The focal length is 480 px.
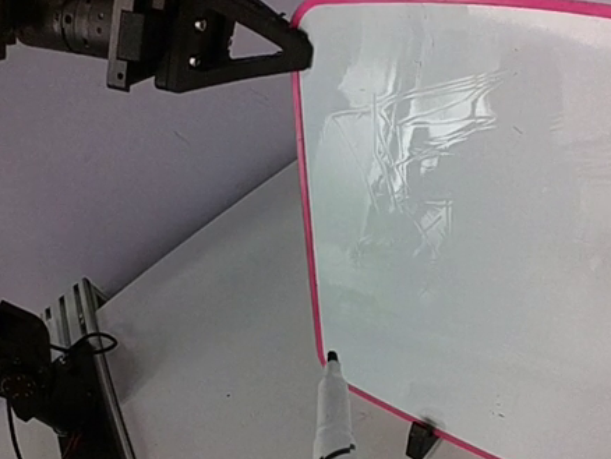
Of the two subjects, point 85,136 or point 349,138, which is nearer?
point 349,138

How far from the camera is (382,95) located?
9.68 inches

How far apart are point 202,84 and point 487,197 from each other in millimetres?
168

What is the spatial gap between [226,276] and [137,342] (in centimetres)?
13.4

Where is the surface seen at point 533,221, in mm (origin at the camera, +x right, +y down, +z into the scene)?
(106, -5, 207)

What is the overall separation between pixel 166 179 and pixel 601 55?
535 mm

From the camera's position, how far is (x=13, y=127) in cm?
47.6

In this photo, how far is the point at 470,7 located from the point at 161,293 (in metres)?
0.494

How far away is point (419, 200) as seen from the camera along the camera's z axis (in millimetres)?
257

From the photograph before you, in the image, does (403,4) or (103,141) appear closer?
(403,4)

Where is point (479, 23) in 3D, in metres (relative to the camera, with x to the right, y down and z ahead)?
(0.074, -0.091, 0.187)

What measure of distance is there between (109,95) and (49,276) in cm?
25.3

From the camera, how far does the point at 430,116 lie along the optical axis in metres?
0.229

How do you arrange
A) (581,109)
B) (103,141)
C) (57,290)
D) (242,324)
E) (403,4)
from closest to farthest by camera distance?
(581,109) → (403,4) → (242,324) → (103,141) → (57,290)

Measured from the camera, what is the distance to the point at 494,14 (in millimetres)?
180

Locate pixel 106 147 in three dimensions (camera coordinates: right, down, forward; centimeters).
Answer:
(-24.0, -10.1, 54.3)

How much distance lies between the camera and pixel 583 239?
0.619 ft

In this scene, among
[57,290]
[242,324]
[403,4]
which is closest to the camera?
[403,4]

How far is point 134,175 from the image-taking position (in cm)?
57.7

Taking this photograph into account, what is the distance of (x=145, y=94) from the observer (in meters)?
0.537

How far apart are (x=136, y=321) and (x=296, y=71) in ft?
1.307

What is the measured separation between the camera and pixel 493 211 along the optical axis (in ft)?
0.730
